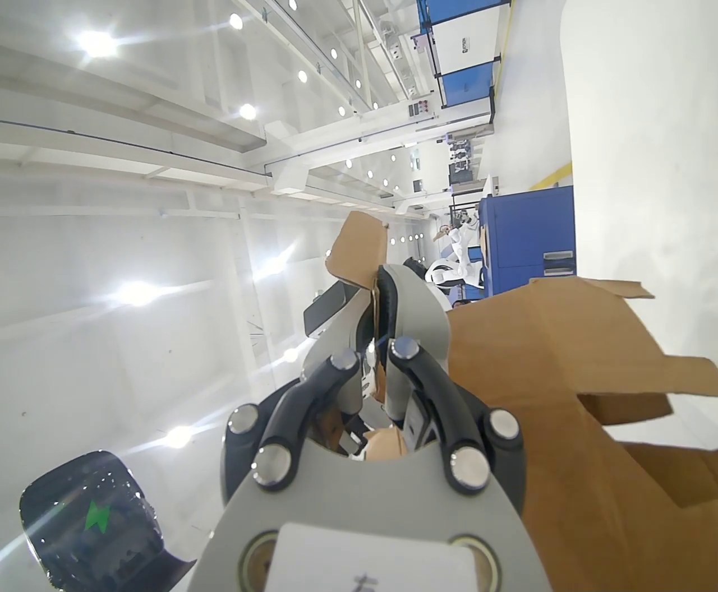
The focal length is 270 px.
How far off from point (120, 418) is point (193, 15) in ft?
15.830

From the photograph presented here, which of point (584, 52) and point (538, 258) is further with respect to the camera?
point (538, 258)

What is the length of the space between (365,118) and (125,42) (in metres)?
3.442

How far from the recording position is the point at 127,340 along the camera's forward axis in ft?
8.902

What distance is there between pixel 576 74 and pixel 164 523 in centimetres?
466.2

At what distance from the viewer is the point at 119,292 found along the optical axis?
2.711 m

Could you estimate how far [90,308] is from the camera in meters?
2.464

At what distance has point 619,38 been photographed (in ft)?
1.082

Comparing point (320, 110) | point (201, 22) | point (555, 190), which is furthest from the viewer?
point (320, 110)

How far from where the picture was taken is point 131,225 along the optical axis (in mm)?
2876

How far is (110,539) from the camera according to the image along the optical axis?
12.53 inches

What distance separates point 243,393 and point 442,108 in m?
5.902

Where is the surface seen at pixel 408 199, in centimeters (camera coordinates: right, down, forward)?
(107.1, -228.7, 728.6)

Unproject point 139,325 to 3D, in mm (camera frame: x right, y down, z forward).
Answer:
(-2578, 464, 2846)

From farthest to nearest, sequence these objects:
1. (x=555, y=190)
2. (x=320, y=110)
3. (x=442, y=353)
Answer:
(x=320, y=110) > (x=555, y=190) > (x=442, y=353)

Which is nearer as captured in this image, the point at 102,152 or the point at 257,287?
the point at 102,152

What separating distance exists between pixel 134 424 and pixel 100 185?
2.578m

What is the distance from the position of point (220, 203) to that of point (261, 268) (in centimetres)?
115.0

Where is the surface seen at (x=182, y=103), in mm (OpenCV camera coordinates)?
(-2229, -2147, 2974)

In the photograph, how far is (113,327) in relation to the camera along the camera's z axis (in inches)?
103.33

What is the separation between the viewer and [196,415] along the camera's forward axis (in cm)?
322.7

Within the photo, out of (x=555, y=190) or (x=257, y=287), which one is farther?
(x=257, y=287)

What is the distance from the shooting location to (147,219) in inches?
119.56
